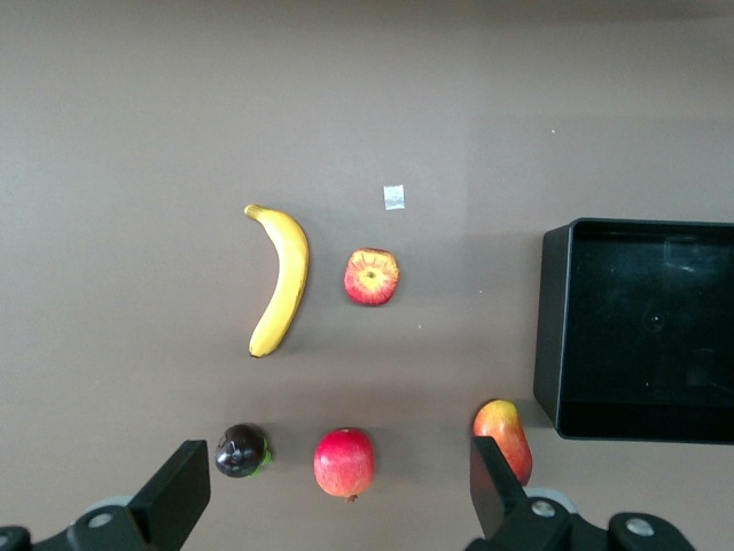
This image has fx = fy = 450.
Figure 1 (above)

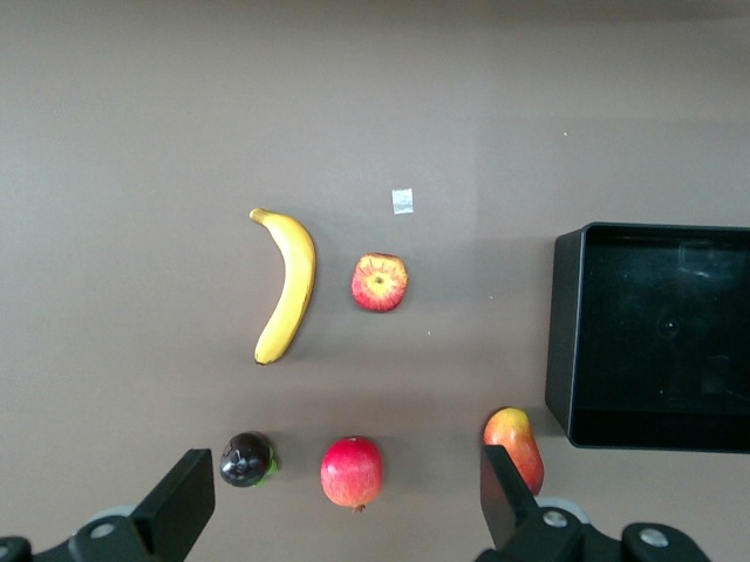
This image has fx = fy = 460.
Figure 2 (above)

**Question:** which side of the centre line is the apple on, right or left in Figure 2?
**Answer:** right

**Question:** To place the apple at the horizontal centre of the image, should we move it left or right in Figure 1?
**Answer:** left

